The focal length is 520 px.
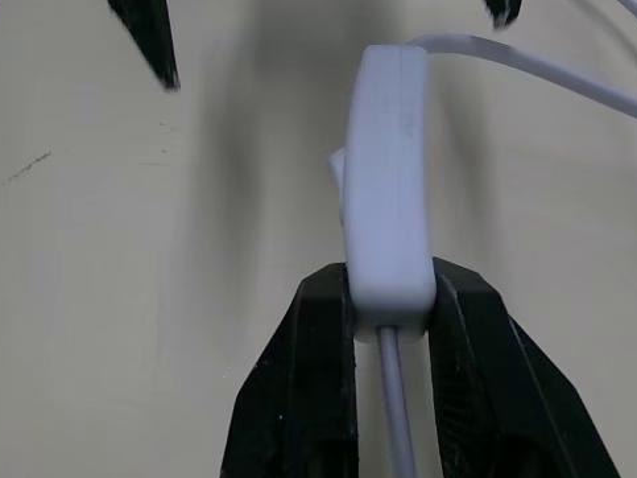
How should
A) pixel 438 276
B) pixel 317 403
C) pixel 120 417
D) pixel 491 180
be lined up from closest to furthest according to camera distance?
pixel 317 403, pixel 438 276, pixel 120 417, pixel 491 180

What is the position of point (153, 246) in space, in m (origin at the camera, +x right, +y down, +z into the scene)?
(-0.053, 0.002, 0.170)

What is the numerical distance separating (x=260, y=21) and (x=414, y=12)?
0.066 meters

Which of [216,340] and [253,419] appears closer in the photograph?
[253,419]

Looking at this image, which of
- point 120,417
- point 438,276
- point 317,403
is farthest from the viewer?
point 120,417

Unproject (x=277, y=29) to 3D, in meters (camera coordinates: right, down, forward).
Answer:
(-0.017, -0.086, 0.212)

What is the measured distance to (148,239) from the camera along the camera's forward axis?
171 mm

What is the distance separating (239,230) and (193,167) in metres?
0.030

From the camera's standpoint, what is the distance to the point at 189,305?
0.163 meters

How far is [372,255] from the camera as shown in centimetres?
8.1

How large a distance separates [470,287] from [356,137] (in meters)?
0.032

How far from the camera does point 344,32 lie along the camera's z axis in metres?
0.214

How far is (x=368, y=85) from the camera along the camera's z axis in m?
0.096

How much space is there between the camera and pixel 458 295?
3.07 inches

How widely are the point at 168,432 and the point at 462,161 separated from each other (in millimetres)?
133

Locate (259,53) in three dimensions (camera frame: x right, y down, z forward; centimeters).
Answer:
(-2.4, -7.4, 20.6)

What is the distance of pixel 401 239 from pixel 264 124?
123 mm

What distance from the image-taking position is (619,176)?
0.631 feet

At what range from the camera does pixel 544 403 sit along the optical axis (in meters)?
0.063

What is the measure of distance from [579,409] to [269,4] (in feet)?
0.665

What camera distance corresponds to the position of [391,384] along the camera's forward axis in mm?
82

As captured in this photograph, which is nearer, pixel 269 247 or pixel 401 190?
pixel 401 190

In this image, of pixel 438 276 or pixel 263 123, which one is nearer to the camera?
pixel 438 276
